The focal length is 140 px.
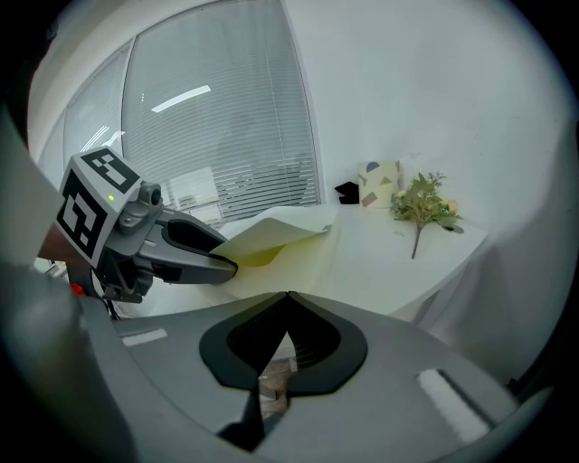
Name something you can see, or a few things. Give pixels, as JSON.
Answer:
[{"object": "cover", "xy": [270, 238]}]

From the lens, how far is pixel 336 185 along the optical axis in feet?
2.147

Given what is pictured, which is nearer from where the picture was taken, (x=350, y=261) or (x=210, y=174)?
(x=350, y=261)

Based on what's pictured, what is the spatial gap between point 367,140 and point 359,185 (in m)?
0.296

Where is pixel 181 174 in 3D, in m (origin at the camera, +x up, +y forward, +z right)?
(0.272, 0.569, -0.564)

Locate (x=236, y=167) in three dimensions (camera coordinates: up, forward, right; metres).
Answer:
(0.290, 0.605, -0.261)

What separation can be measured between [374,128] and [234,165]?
0.700 meters

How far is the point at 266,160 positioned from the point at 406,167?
61.2 centimetres

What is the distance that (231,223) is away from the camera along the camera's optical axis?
0.637 m

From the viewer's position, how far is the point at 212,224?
2.233ft

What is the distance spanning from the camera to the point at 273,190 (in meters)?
0.665

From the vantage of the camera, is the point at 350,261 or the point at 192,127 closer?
the point at 350,261

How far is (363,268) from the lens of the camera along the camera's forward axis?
0.212 metres

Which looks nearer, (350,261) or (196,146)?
(350,261)

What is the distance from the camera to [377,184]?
44.9 cm

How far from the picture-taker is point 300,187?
2.220ft

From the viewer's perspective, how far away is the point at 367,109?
49.0 centimetres

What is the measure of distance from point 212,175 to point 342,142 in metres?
0.664
